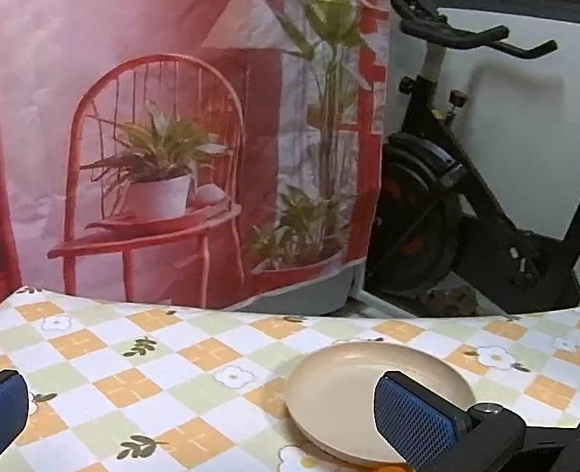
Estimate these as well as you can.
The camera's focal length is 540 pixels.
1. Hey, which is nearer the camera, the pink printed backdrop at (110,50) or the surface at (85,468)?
the surface at (85,468)
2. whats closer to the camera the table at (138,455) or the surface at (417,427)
the surface at (417,427)
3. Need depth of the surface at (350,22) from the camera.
132.3 cm
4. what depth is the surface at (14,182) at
84.2 cm
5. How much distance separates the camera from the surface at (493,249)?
145.0 cm
